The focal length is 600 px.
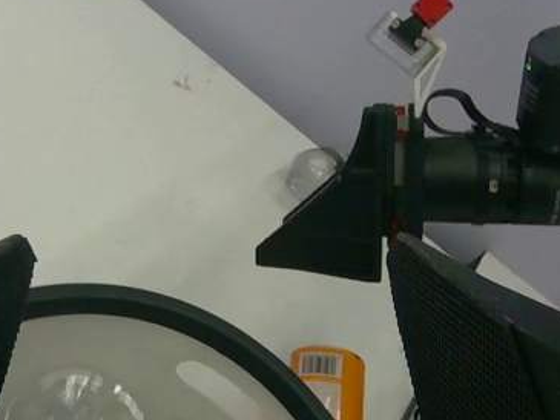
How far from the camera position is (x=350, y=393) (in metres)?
0.485

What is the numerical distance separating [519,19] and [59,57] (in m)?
0.541

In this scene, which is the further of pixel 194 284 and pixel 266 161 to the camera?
pixel 266 161

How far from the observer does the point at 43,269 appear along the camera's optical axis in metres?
0.498

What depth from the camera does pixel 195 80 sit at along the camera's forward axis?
31.30 inches

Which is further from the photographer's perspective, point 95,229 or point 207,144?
point 207,144

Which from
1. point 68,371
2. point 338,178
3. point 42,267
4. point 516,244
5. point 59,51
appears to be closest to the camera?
point 68,371

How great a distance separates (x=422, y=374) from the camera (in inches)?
4.75

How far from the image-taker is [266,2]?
830 millimetres

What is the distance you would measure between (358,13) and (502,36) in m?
0.180

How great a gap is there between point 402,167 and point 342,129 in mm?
516

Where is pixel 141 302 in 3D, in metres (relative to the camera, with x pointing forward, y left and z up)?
(0.228, 0.053, -0.036)

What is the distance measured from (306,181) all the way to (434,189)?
0.368 meters

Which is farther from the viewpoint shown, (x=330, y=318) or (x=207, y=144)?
(x=207, y=144)

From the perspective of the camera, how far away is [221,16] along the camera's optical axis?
0.871 meters

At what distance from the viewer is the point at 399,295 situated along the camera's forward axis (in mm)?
136

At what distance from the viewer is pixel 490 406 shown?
0.083 m

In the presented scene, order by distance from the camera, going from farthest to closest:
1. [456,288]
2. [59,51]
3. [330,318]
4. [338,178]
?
[59,51]
[330,318]
[338,178]
[456,288]

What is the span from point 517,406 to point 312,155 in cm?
64.7

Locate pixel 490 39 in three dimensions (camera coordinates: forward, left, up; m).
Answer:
(0.716, -0.248, 0.203)

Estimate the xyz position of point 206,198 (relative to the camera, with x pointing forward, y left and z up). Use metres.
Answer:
(0.652, 0.081, 0.013)

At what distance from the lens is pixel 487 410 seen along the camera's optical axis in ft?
0.274
